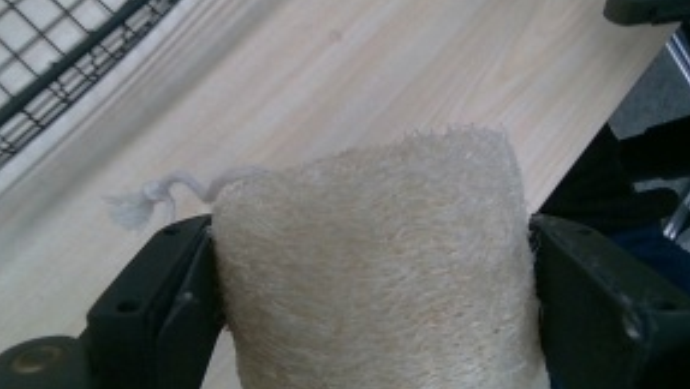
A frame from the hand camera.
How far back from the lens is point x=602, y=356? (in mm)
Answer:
It's 69 mm away.
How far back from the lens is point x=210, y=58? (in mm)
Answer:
It's 228 mm away.
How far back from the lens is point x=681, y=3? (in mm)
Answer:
It's 235 mm away.
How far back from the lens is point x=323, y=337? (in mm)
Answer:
It's 75 mm away.
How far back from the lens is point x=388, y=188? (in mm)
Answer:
It's 76 mm away.
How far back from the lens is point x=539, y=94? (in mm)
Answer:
It's 306 mm away.
